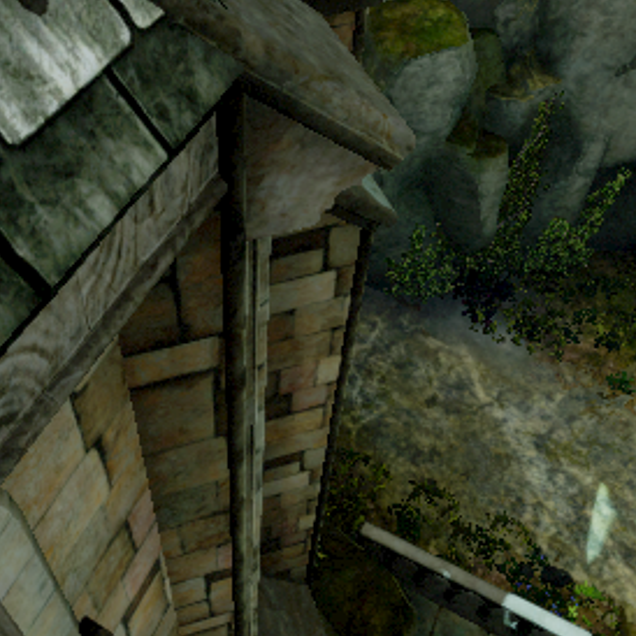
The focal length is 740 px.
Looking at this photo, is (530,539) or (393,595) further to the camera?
(530,539)

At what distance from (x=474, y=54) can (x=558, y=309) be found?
710 centimetres

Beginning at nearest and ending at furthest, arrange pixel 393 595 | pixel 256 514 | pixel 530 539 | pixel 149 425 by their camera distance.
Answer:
1. pixel 149 425
2. pixel 256 514
3. pixel 393 595
4. pixel 530 539

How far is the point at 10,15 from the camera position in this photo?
1489 millimetres

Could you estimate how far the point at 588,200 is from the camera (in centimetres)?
1950

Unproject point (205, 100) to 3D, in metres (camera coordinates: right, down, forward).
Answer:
(-0.31, -0.59, 1.93)

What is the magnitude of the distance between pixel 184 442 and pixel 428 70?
1347 cm

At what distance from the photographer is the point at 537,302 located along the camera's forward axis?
20.0 metres

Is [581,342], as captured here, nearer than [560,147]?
No

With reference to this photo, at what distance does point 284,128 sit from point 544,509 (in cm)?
1578

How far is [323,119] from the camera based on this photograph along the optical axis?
2.35 metres

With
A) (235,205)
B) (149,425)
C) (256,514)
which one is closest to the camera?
(235,205)

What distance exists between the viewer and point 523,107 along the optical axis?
1713 cm

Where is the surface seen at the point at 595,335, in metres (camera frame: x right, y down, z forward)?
(6.49, 0.26, 19.88)

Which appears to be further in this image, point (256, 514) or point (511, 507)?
point (511, 507)

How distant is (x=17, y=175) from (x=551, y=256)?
67.0 ft

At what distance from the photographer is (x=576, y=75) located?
16960 millimetres

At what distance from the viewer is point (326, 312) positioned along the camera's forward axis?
684 cm

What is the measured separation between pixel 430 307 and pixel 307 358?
13006 millimetres

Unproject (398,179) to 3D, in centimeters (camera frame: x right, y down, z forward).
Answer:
(172, -326, 1752)

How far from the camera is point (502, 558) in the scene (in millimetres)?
15952

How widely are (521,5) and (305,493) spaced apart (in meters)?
12.5

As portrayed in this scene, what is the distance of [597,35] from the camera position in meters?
16.3
